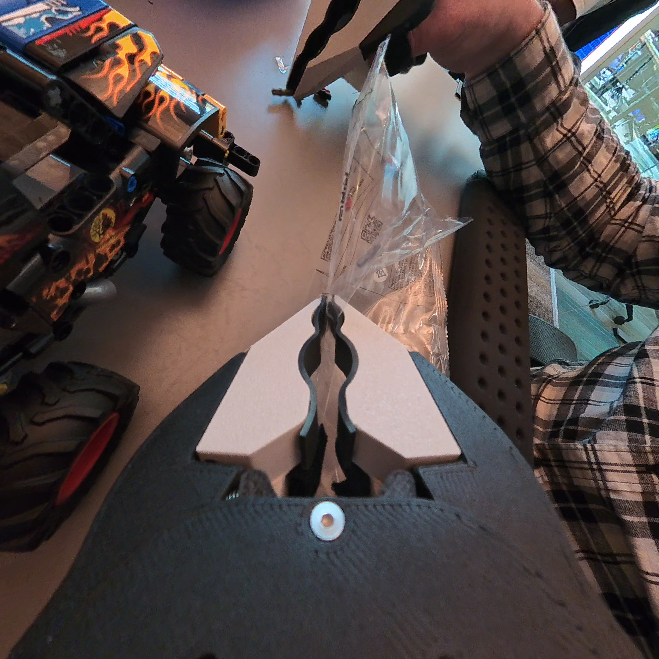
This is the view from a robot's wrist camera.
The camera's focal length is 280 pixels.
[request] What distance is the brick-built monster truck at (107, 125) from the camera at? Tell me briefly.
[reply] Approximately 76 mm.
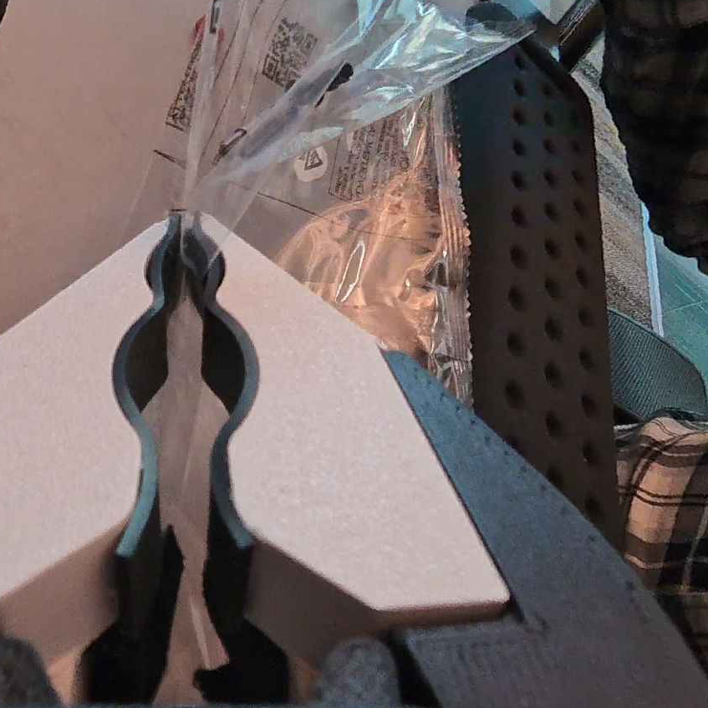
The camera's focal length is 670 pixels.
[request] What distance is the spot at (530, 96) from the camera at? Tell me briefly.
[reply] Approximately 357 mm.
